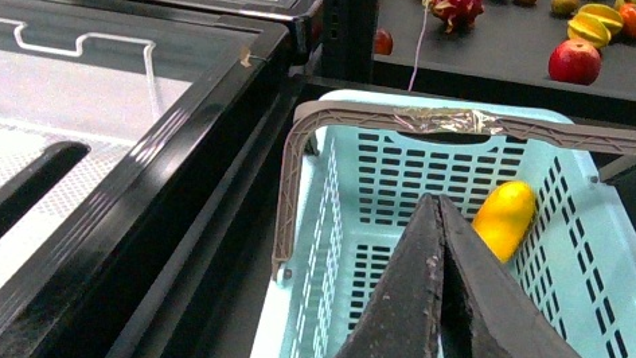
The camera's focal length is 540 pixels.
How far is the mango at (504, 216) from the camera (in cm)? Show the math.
Real size ≈ 5.6 cm
Edges: (484, 203), (527, 231)
Size in the image = √((527 - 484)² + (231 - 203)²) = 51 px
Distance from the camera = focal length × real size / size in the image = 540 × 5.6 / 51 = 59.3 cm
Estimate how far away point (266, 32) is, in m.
0.801
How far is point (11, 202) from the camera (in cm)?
45.2
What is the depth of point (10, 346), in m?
0.359
